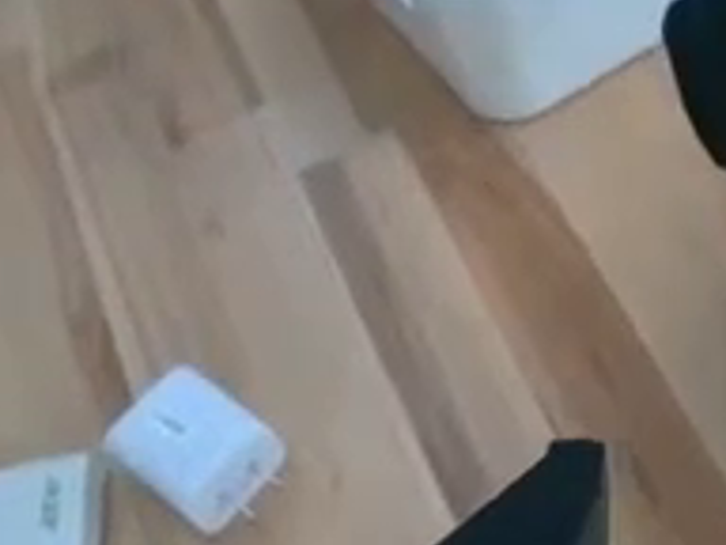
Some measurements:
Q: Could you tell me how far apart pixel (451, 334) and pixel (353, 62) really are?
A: About 151mm.
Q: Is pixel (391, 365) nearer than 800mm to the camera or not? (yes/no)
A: Yes.
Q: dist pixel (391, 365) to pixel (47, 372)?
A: About 131mm.
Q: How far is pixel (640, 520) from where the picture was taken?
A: About 404mm.
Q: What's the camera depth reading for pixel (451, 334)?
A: About 464mm.
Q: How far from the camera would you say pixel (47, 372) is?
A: About 501mm.
